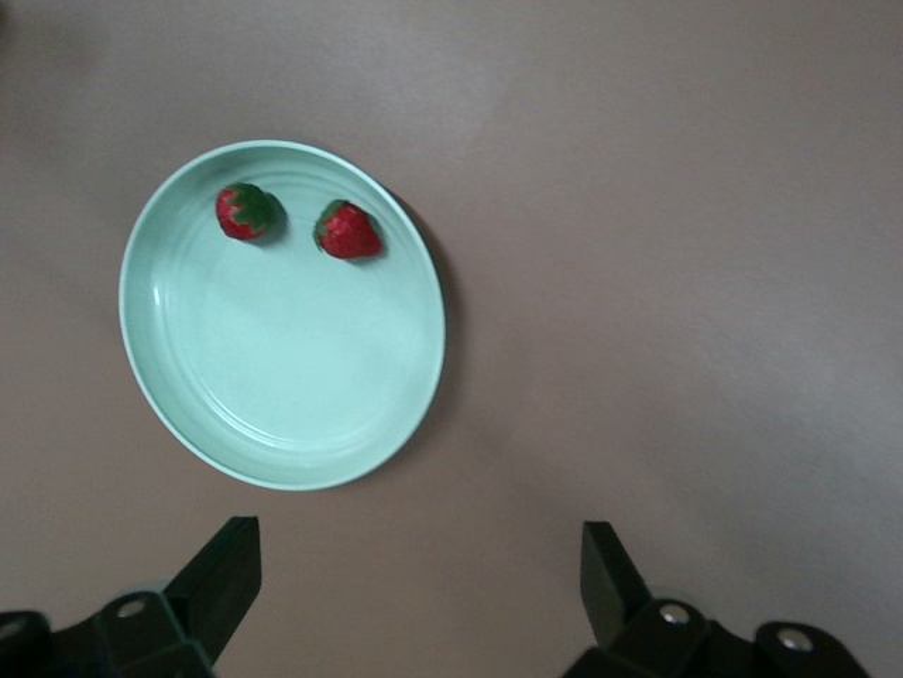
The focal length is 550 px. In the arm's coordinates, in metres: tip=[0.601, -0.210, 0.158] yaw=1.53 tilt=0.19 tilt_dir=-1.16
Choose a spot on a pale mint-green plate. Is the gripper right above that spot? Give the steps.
Pale mint-green plate: at (281, 367)
Spot straight below the gripper: (484, 405)
Error right in the image: about -0.125 m
Error up in the image: about 0.021 m
Image right, in the arm's axes = (cos(yaw), sin(yaw)) = (cos(1.53), sin(1.53)) = (0.041, 0.999)
Image up, in the arm's axes = (-sin(yaw), cos(yaw)) = (-0.999, 0.041)
Move = error right * image right + error up * image up = -0.125 * (0.041, 0.999) + 0.021 * (-0.999, 0.041) = (-0.026, -0.124) m
Goal = tip + move = (0.601, -0.210) + (-0.026, -0.124) = (0.575, -0.334) m
Distance to move = sqrt((-0.026)^2 + (-0.124)^2) = 0.127 m
Lined up (within 0.02 m)? 0.127 >= 0.02, so no
